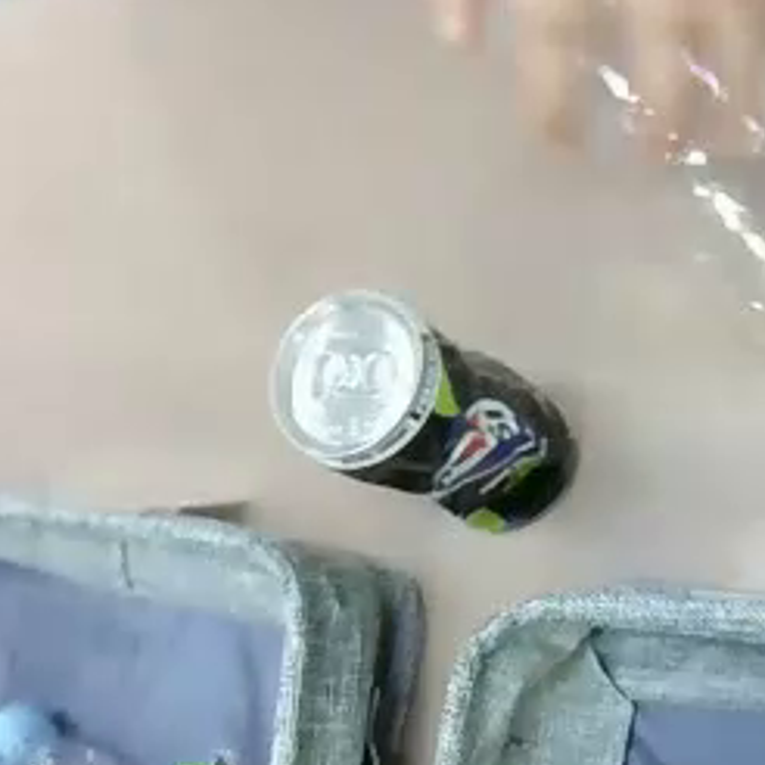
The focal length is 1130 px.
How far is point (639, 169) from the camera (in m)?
0.460
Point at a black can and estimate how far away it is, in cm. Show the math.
Pixel: (380, 399)
Edges: (380, 484), (463, 349)
Size in the image = √((463 - 380)² + (484 - 349)²) = 158 px
Physical size ≈ 5.0 cm
Depth = focal length · physical size / size in the image = 1130 · 5.0 / 158 = 35.8 cm
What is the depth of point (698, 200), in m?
0.449
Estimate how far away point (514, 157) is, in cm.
48.1
